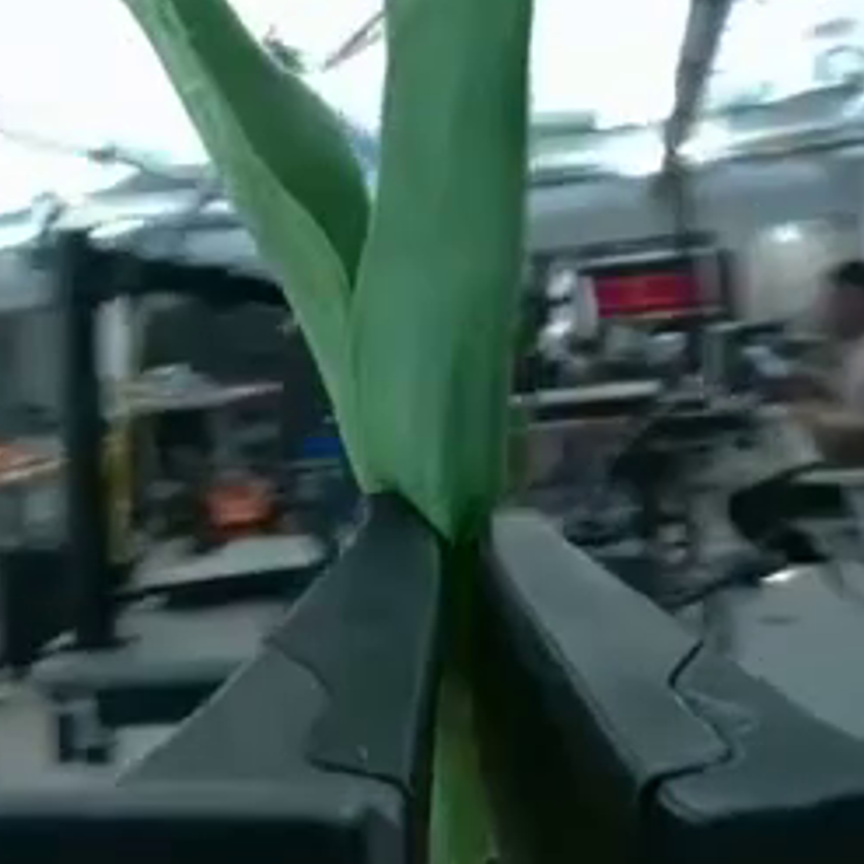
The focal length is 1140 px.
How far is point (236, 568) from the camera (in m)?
1.208
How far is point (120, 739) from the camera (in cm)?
103.3
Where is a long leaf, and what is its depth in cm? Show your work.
Location: (435, 281)
Endpoints: (384, 115), (526, 127)
Span in the image = √((526 − 384)² + (127 − 115)²) = 143 px
True span ≈ 1.3 cm
Depth = focal length × true span ÷ span in the image = 1140 × 1.3 ÷ 143 = 10.4 cm
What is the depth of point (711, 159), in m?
4.801
